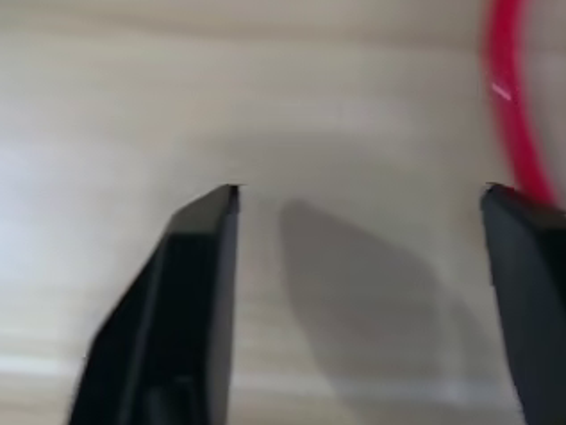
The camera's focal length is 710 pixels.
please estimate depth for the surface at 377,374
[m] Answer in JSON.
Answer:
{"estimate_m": 0.141}
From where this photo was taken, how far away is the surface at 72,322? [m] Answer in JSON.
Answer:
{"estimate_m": 0.149}
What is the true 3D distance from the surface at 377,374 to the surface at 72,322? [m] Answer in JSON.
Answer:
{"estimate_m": 0.063}
